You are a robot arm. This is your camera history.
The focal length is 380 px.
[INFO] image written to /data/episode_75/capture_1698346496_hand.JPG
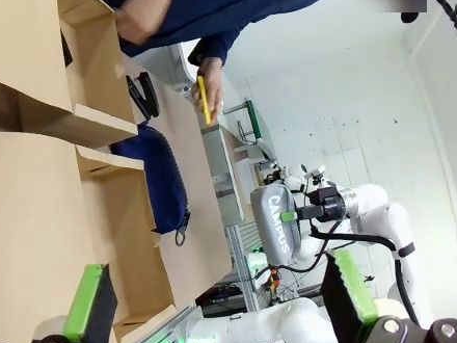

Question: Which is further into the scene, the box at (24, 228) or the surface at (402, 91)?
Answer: surface at (402, 91)

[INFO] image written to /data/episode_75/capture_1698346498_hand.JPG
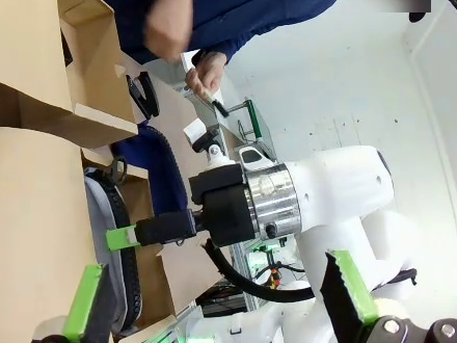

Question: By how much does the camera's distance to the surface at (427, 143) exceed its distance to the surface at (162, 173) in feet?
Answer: 8.9

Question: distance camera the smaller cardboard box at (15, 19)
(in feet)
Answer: 1.0

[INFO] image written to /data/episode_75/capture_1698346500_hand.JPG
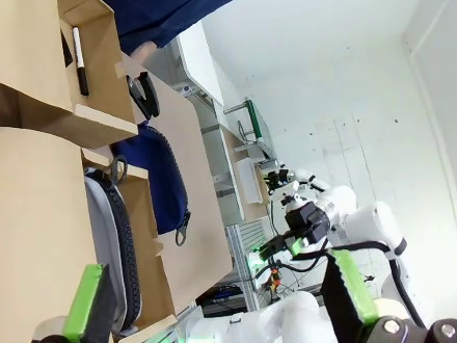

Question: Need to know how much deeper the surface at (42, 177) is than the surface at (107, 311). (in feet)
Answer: 0.7

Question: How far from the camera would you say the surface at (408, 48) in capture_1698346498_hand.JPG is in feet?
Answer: 11.9

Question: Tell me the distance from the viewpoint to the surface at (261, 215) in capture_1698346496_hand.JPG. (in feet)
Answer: 3.0

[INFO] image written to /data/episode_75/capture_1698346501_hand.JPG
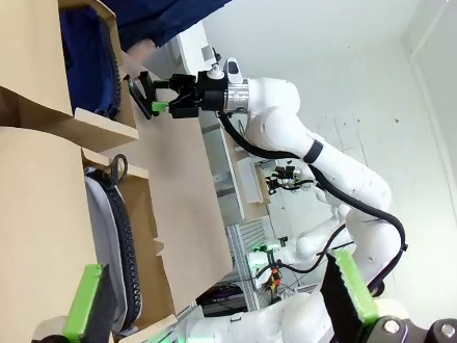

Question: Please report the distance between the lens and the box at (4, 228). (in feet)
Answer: 0.9

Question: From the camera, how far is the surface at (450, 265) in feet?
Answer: 10.5

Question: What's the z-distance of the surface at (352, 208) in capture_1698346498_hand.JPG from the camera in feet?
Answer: 1.4

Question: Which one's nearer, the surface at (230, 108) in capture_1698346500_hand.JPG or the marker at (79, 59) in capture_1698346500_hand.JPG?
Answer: marker at (79, 59) in capture_1698346500_hand.JPG

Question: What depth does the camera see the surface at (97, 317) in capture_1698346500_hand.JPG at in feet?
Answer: 0.3

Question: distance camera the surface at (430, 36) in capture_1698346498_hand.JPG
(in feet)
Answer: 10.4

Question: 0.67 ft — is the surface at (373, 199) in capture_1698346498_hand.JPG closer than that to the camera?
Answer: no

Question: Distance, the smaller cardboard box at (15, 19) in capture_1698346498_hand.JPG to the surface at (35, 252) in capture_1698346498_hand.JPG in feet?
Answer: 0.8

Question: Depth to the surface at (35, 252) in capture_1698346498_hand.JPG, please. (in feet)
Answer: 1.0

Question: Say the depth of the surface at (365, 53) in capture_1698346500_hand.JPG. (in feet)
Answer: 12.3

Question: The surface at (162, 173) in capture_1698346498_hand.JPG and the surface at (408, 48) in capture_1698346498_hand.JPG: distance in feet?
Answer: 12.5

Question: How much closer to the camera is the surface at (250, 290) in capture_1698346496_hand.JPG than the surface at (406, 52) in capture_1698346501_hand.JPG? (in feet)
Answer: 5.2

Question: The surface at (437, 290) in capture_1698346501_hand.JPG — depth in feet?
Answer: 10.4

